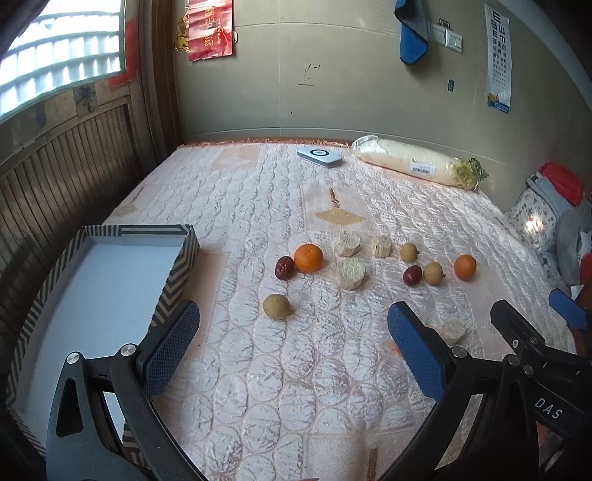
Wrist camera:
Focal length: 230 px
In this image, the depth of the striped box is roughly 8.4 inches.
From the viewpoint of this photo, the brown longan is 7.9 inches away.
Side to side, the width of the brown longan is about 1.0 inches.
The actual distance between the brown longan seen at (276, 306) and the red date seen at (284, 267) is close to 2.0 inches.
